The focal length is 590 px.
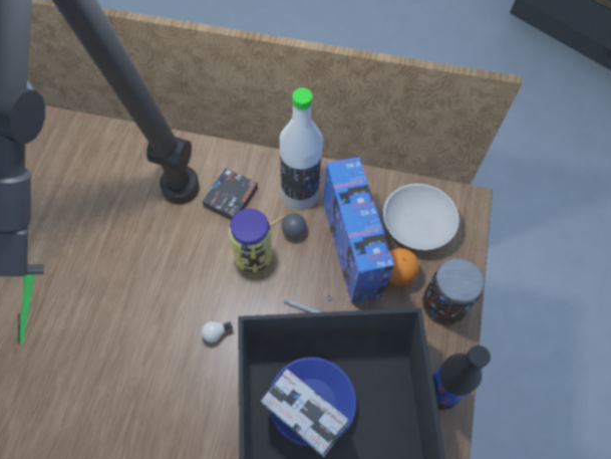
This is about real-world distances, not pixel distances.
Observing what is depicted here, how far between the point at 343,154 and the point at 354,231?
1.862 ft

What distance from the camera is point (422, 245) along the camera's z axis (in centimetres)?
114.1

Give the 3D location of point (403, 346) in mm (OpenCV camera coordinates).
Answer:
(175, 208, 1056)

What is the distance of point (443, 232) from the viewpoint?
3.779ft

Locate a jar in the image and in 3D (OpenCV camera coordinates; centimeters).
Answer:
(452, 291), at (24.4, 10.3, 98.3)

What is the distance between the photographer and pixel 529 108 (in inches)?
93.81

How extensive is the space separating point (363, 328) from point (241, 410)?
264 millimetres

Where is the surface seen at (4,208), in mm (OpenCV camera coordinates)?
(-334, -23, 642)

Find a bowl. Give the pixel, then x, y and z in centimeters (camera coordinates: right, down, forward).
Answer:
[420,217], at (22.8, -2.4, 117.7)

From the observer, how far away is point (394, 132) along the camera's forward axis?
4.625 ft

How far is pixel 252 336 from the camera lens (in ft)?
3.388

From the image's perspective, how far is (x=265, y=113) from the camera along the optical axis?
1.452 meters

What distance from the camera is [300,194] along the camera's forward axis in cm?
112.8

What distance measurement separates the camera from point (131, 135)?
1.261m

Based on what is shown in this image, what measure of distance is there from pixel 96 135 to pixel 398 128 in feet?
2.244

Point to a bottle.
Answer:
(460, 376)
